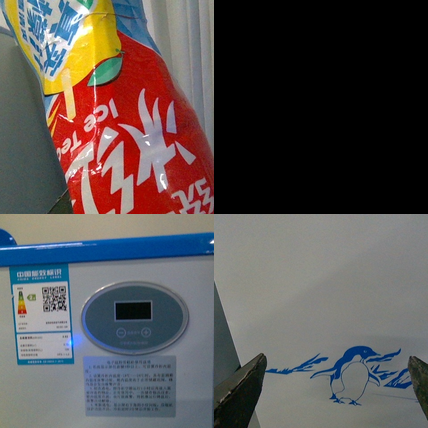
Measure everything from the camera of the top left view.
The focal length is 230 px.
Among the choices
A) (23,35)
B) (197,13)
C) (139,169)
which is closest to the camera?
(139,169)

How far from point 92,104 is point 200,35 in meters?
0.512

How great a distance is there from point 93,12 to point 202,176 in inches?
2.25

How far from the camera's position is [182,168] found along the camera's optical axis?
0.062m

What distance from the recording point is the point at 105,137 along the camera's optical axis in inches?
2.53

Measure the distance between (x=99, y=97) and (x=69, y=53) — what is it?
17 millimetres

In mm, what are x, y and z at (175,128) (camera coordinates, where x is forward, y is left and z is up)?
(65, -20, -6)

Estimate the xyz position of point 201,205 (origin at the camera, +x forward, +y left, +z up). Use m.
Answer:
(0.061, -0.026, -0.027)

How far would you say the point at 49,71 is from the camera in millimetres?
75

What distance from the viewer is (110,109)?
0.065 m

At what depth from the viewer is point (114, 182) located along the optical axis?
0.204 feet

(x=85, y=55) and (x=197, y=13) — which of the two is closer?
(x=85, y=55)

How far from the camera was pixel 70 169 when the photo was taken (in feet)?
0.222

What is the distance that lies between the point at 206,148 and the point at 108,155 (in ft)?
0.101

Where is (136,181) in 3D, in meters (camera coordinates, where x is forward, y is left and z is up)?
(0.062, -0.008, -0.020)

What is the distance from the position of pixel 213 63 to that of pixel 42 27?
18.94 inches

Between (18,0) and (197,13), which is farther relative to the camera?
(197,13)

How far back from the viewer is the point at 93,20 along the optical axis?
0.070m

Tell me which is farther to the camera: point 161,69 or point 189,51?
point 189,51

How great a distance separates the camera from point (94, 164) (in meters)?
0.064

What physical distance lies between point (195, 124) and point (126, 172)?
2.6 cm

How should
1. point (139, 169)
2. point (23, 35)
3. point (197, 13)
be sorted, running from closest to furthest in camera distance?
point (139, 169)
point (23, 35)
point (197, 13)

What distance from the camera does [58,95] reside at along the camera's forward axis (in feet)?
0.235
